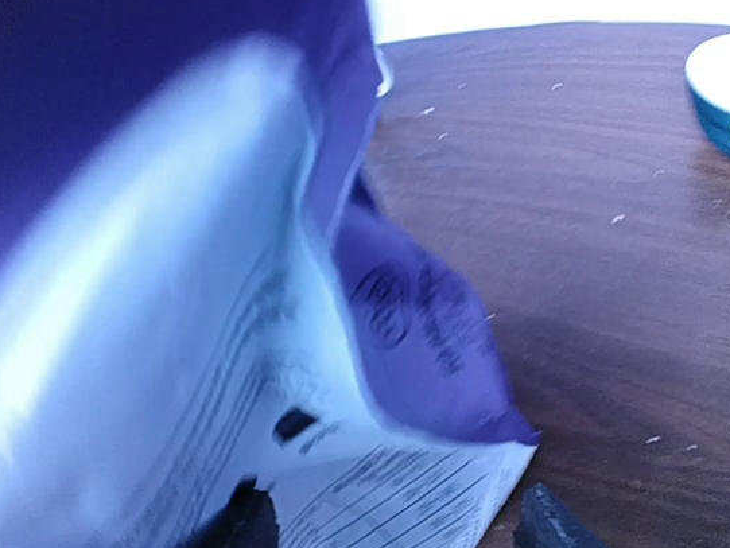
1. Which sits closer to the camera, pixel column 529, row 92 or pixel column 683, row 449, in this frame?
pixel column 683, row 449
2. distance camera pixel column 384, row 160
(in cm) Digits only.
44.7
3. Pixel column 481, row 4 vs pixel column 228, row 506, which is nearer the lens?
pixel column 228, row 506
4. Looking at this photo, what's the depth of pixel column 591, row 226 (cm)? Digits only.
28.5
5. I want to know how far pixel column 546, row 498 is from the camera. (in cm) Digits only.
8.0
